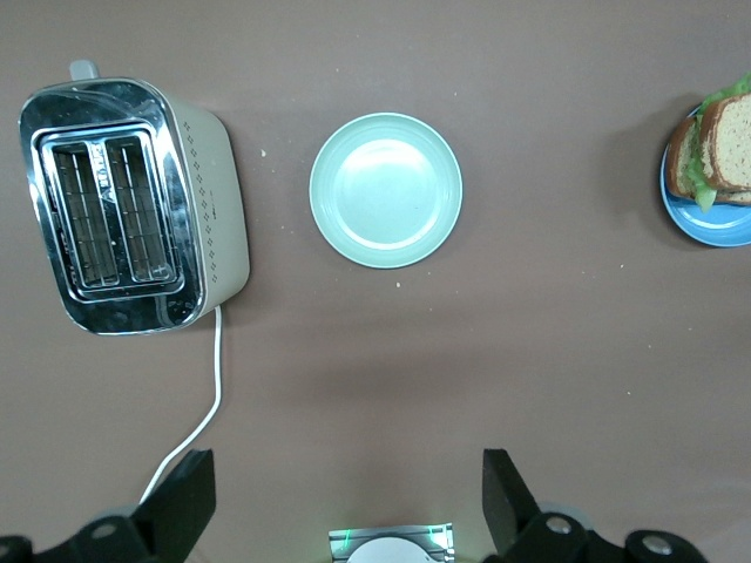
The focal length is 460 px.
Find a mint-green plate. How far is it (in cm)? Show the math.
Position in the image: (384, 176)
Opposite edges: (386, 113), (386, 268)
Span in the image = 268 - 113 = 155 px
Actual span ~ 19.7 cm
Distance = focal length * actual span / span in the image = 460 * 19.7 / 155 = 58.5 cm
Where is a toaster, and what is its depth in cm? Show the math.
Position in the image: (134, 187)
Opposite edges: (112, 77), (163, 330)
Span in the image = sqrt((163 - 112)**2 + (330 - 77)**2) = 258 px
Actual span ~ 24.3 cm
Distance = focal length * actual span / span in the image = 460 * 24.3 / 258 = 43.3 cm
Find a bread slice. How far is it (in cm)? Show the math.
Position in the image: (725, 122)
Opposite edges: (725, 99), (725, 189)
Span in the image = 189 - 99 = 90 px
Actual span ~ 9.9 cm
Distance = focal length * actual span / span in the image = 460 * 9.9 / 90 = 50.6 cm
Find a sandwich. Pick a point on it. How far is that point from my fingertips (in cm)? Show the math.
Where the fingertips would meet: at (350, 458), depth ~ 16.4 cm
Sandwich: at (708, 161), depth ~ 51.8 cm
Forward = object depth - fingertip depth = 51.8 - 16.4 = 35.4 cm
Right of the fingertips ~ 38.8 cm
Down from the fingertips ~ -20.6 cm
Distance = sqrt(forward**2 + right**2 + down**2) = sqrt(35.4**2 + 38.8**2 + (-20.6)**2) = 56.4 cm
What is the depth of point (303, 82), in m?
0.58
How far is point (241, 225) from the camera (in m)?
0.59
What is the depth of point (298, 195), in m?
0.61
